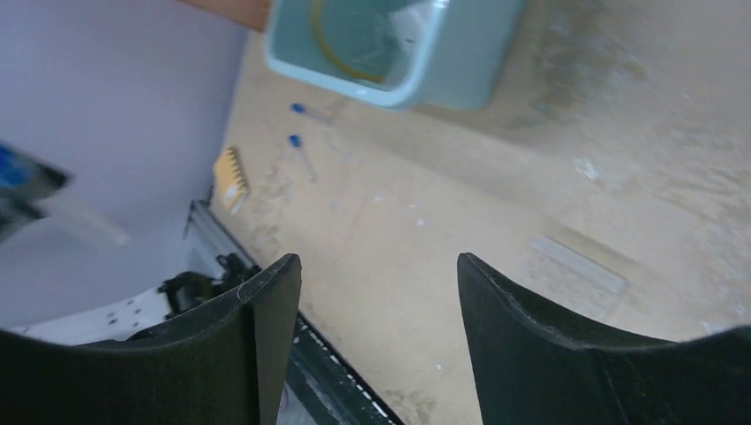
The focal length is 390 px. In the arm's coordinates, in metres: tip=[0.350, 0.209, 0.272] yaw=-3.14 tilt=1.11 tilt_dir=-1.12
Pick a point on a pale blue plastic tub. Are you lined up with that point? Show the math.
Pale blue plastic tub: at (445, 77)
Where the gripper would land if it went straight down: (571, 244)
Error right in the image ≈ -0.058 m
Error up in the image ≈ 0.132 m
Image right, in the arm's axes = (cos(yaw), sin(yaw)) = (cos(-3.14), sin(-3.14)) = (-1.000, -0.002)
Image up, in the arm's axes = (-sin(yaw), cos(yaw)) = (0.002, -1.000)
Move = error right × image right + error up × image up = -0.058 × (-1.000, -0.002) + 0.132 × (0.002, -1.000) = (0.058, -0.132) m
Target = tip + move = (0.350, 0.209) + (0.058, -0.132) = (0.408, 0.077) m
Length of the move = √(0.058² + (-0.132)²) = 0.144 m
Lined up (within 0.02 m)? 0.144 ≥ 0.02, so no
